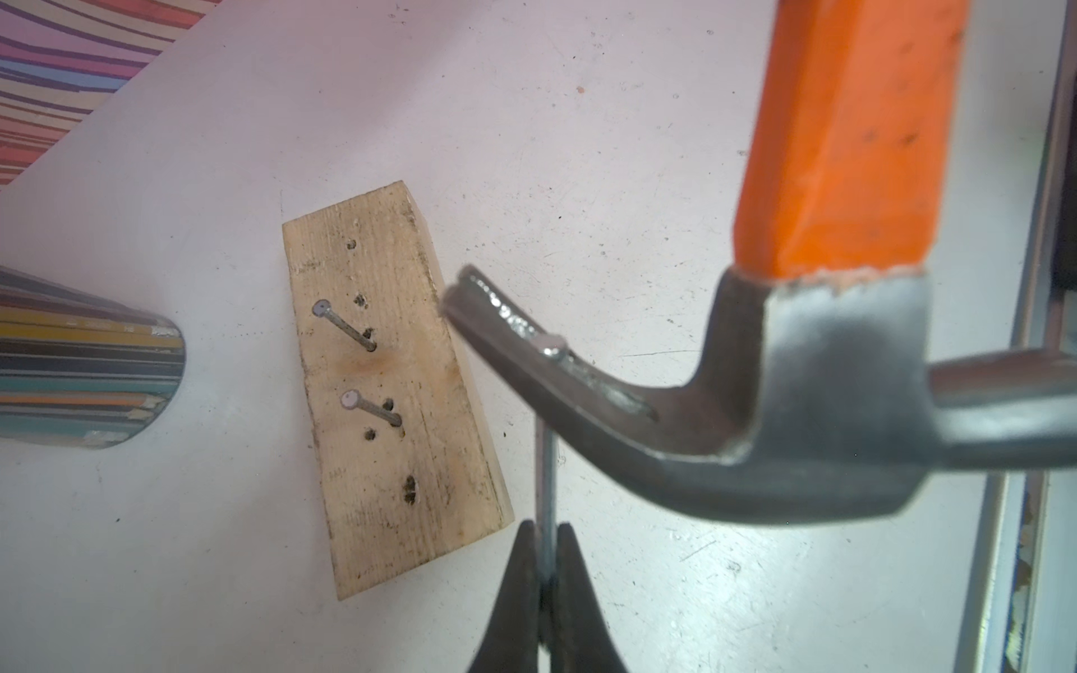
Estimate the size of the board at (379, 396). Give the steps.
Real size ≈ 19.8 cm
Edge pixels: (325, 208), (427, 561)
Size in pixels = √((427 − 325)² + (561 − 208)²) = 367 px
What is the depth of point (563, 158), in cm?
28.7
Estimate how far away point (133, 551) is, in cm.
21.2
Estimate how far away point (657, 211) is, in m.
0.266
